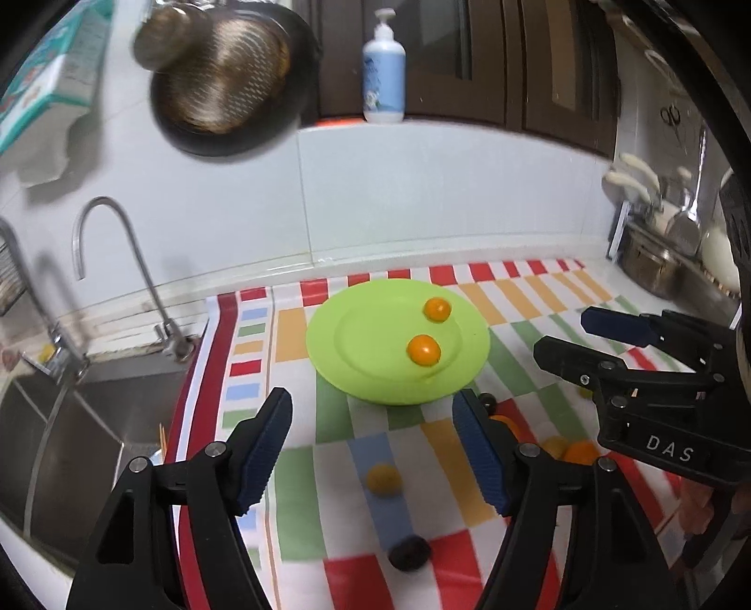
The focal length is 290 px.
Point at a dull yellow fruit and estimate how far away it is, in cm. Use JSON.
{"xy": [384, 479], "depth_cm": 19.7}
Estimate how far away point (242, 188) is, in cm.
33.6
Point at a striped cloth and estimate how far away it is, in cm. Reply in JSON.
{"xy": [319, 537], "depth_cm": 17.5}
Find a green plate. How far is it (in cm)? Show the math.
Pixel: (358, 335)
Edges: (306, 342), (489, 342)
Size in pixels = 489 - 306 = 183 px
True size ~ 21.4 cm
Depth = focal length * true size / size in pixels = 290 * 21.4 / 183 = 33.9 cm
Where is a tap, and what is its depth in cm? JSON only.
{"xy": [176, 346], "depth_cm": 33.2}
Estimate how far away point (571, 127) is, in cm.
41.1
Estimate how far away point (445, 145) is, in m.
0.357
